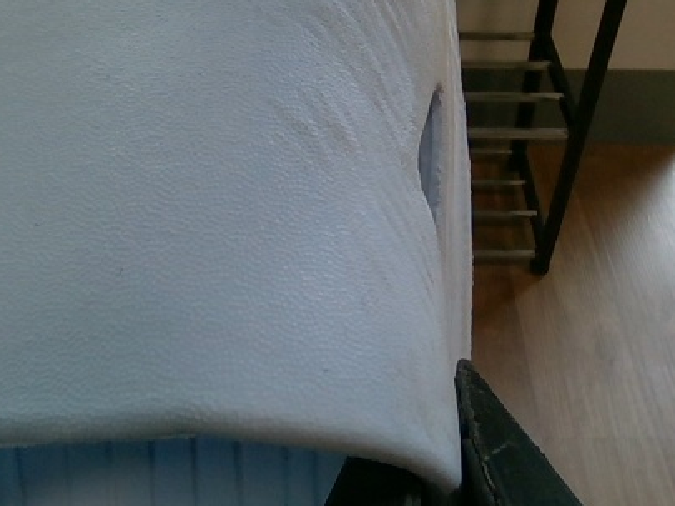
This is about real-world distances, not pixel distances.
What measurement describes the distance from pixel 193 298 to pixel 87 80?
0.104ft

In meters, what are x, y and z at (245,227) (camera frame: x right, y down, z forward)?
(-0.009, -0.003, 0.069)

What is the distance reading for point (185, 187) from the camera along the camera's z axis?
0.071m

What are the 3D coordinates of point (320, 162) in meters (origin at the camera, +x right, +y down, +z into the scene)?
(-0.002, -0.010, 0.075)

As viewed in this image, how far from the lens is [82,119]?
3.02 inches

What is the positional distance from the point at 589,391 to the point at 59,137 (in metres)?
0.613

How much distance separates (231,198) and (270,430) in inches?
0.94

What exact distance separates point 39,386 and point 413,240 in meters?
0.043

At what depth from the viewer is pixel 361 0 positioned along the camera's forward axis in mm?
87

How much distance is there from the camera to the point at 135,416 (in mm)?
63

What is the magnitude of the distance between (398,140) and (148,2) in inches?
1.39

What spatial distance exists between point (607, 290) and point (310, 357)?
27.12 inches

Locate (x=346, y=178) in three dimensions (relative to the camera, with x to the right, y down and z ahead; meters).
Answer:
(0.001, -0.009, 0.076)

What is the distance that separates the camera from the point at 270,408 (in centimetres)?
6.4

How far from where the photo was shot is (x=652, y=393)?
608mm

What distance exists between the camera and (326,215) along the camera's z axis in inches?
2.87

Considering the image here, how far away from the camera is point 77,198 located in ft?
0.237

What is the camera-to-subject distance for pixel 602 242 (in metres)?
0.736
